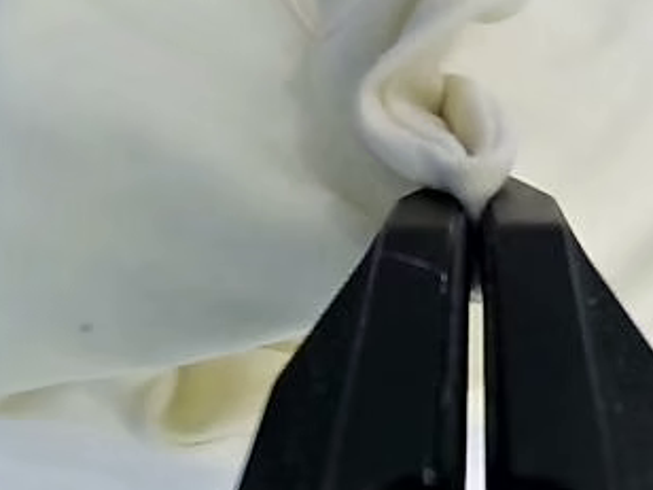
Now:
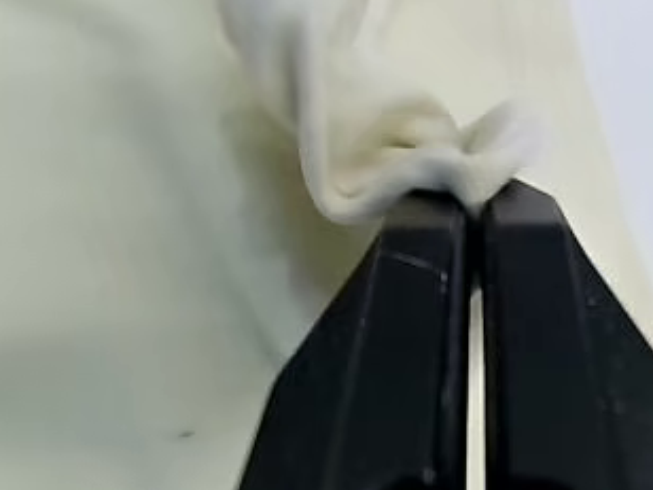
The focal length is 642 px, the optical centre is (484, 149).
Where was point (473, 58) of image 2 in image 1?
out of view
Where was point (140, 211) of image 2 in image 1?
hidden
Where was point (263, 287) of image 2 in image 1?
hidden
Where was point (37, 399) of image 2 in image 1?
hidden
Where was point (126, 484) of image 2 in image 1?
hidden
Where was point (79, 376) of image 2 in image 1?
hidden
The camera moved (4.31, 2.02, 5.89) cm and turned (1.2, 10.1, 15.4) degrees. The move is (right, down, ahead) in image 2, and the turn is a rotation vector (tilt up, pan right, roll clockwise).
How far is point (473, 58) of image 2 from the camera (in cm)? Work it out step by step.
Match in image 1: out of view, so can't triangulate
Depth ≈ 15.4 cm
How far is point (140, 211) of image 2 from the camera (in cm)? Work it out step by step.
Match in image 1: hidden, so can't triangulate
Depth ≈ 12.8 cm
